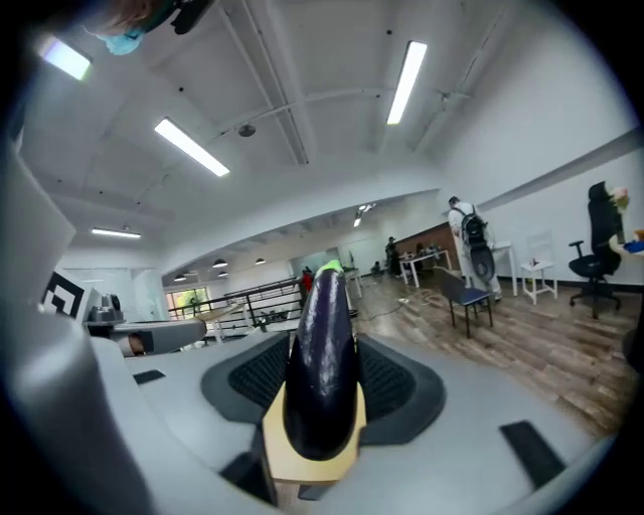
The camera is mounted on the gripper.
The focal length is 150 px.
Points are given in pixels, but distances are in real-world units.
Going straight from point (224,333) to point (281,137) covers 458 centimeters.
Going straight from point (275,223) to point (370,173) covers 229 centimeters.
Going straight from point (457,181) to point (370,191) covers 185 centimeters.
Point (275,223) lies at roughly 308 centimeters from the camera.
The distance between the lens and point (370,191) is 287 centimeters.
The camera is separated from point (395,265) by 569 centimeters.
